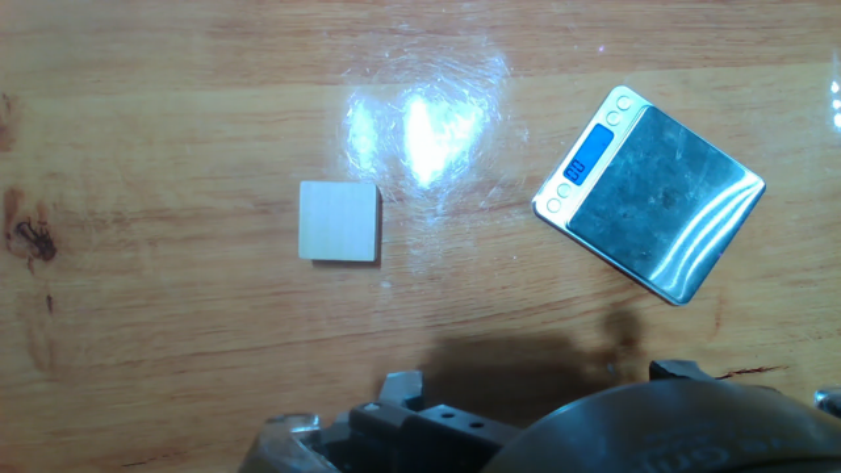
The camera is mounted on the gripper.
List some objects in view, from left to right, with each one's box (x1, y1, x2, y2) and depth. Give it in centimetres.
white wooden block: [298, 181, 380, 261], 37.9 cm
silver digital scale: [532, 87, 765, 305], 41.0 cm

